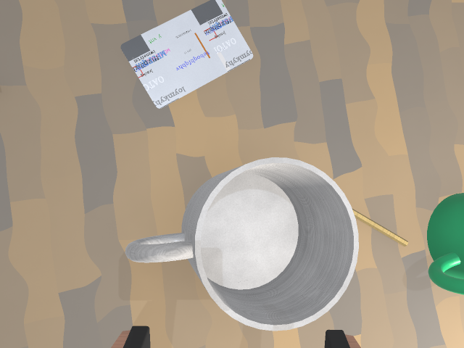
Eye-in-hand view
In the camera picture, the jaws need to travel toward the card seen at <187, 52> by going up.
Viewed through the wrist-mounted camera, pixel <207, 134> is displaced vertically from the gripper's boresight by 0.05 m up.
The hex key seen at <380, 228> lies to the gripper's right.
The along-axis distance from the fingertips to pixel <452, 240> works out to 0.16 m.
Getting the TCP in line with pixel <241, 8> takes 0.00 m right and 0.14 m up.
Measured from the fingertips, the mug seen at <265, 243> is 0.16 m away.
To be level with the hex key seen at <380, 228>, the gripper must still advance 0.18 m.
